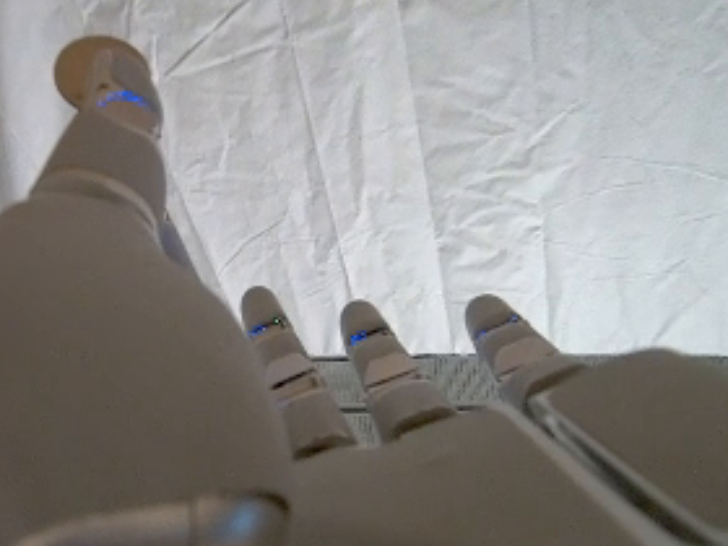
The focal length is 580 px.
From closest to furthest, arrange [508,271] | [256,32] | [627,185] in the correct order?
1. [256,32]
2. [627,185]
3. [508,271]

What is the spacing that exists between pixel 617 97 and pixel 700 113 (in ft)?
0.247

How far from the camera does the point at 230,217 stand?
2.658ft

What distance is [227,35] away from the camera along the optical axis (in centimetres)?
66.2

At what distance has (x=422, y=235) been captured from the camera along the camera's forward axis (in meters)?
0.820

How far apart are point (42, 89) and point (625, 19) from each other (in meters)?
0.653

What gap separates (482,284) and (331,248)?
203mm

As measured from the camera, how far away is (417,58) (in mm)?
684

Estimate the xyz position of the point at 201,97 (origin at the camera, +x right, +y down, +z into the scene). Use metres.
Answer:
(-0.204, -0.203, 0.706)

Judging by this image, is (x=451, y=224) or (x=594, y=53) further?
(x=451, y=224)

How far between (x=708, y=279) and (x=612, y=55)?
29.7cm

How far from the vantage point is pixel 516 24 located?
0.665 m

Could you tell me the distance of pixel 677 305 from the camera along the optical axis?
2.814 ft

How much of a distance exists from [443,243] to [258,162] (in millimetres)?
260

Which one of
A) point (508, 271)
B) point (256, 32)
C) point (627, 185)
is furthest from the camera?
point (508, 271)

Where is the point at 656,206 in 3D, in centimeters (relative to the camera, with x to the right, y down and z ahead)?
(30.4, -6.4, 77.7)

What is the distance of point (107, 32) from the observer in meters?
0.657

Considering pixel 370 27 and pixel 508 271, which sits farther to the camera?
pixel 508 271

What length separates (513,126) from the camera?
72.7 cm

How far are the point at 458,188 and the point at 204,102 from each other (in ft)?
1.076

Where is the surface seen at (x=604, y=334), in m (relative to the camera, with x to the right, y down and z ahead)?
(0.298, 0.078, 0.896)

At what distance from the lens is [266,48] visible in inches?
26.46

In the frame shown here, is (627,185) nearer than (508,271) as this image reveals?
Yes
